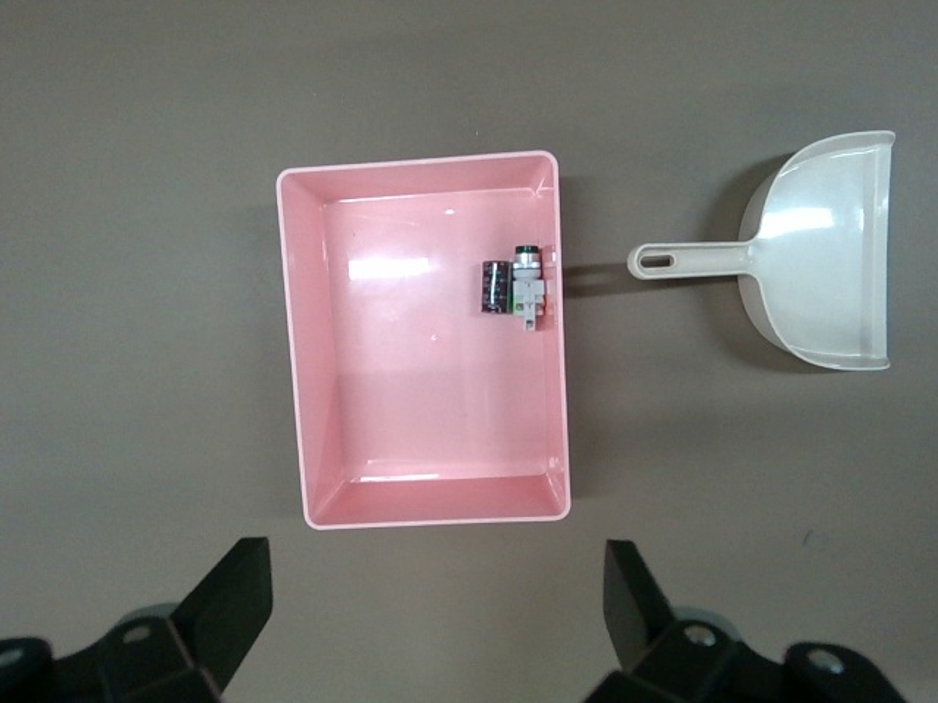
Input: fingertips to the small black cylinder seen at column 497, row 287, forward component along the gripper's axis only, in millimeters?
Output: about 410 mm
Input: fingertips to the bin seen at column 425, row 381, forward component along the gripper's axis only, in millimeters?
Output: about 435 mm
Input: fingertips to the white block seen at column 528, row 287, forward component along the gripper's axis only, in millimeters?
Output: about 392 mm
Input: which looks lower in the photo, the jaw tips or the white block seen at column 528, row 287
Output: the jaw tips
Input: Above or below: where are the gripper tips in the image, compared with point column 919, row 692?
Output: above
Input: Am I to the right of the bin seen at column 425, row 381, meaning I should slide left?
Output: yep
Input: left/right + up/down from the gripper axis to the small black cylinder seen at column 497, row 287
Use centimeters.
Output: right by 3 cm, up by 10 cm
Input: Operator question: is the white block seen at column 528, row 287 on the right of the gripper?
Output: yep
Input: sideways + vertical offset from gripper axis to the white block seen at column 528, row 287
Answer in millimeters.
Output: right by 62 mm, up by 96 mm
